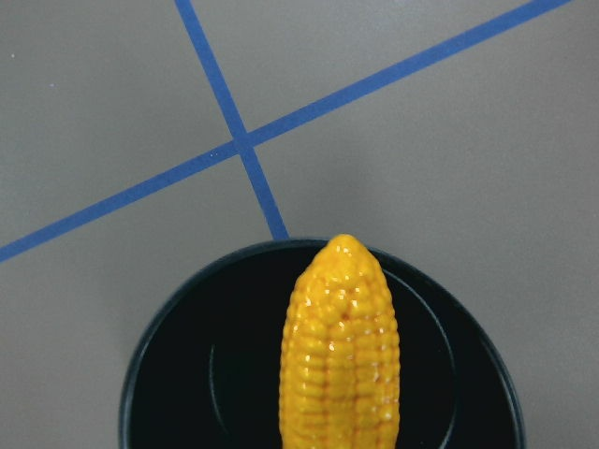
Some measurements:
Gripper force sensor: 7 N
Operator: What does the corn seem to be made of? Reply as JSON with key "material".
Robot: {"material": "plastic"}
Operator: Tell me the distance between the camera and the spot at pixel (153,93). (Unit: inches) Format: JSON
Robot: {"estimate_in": 11.5}
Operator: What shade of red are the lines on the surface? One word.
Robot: Blue
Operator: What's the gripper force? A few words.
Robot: It reads 7 N.
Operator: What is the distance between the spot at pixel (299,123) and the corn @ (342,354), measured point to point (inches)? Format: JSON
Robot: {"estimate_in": 6.8}
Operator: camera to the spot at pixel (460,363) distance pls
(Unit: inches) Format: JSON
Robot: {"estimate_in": 9.6}
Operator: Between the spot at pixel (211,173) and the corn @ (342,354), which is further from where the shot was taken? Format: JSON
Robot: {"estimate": "spot at pixel (211,173)"}
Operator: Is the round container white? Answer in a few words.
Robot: No, it's black.
